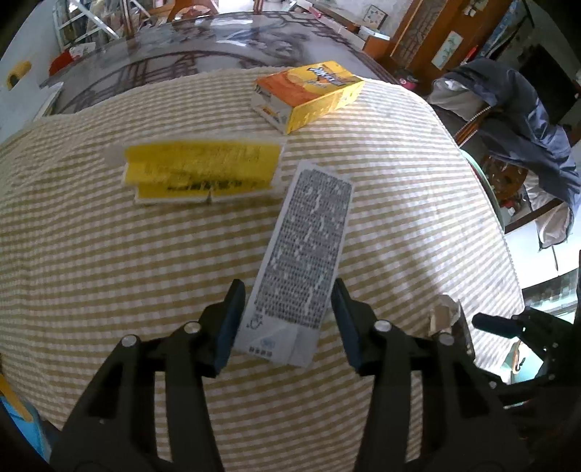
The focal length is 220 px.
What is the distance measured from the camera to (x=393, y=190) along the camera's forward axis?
20.7 cm

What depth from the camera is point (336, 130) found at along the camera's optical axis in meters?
0.223

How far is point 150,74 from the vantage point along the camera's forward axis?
0.218m

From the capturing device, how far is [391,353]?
0.061 meters

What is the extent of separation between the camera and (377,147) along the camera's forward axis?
227mm

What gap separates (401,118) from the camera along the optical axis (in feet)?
0.866

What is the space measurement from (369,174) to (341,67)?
0.155 meters

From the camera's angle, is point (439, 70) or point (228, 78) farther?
point (439, 70)

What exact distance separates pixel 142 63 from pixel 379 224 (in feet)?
1.375

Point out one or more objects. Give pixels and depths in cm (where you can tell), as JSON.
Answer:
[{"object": "flattened yellow carton", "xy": [199, 170], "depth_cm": 14.3}, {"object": "orange juice box", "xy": [308, 94], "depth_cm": 18.4}, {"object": "white milk carton", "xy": [308, 247], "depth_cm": 10.9}, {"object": "dark jacket", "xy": [519, 119]}]

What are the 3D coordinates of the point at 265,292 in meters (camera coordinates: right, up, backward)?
(-0.011, -0.029, -0.097)

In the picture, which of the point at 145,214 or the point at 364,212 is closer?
the point at 145,214

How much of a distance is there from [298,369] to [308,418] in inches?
1.74

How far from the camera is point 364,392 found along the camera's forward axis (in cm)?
13.2

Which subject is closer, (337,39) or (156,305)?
(156,305)

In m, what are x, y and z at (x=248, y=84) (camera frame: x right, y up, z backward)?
(-0.049, 0.173, -0.227)

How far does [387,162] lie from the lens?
0.725 feet

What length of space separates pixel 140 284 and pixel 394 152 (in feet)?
0.926
